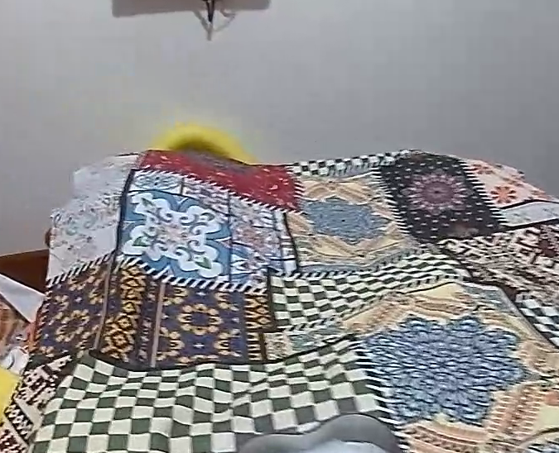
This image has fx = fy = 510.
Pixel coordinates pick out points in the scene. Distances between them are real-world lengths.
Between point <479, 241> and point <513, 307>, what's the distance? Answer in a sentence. It comes to 22.9 cm.
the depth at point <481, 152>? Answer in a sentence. The camera is 153.8 cm from point <481, 152>.
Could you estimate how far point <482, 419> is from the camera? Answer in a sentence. Point <482, 419> sits about 30.5 cm away.
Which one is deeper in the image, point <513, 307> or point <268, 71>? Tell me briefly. point <268, 71>
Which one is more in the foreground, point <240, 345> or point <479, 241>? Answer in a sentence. Point <240, 345> is nearer.
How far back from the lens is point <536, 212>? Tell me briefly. Looks like 70.3 cm.
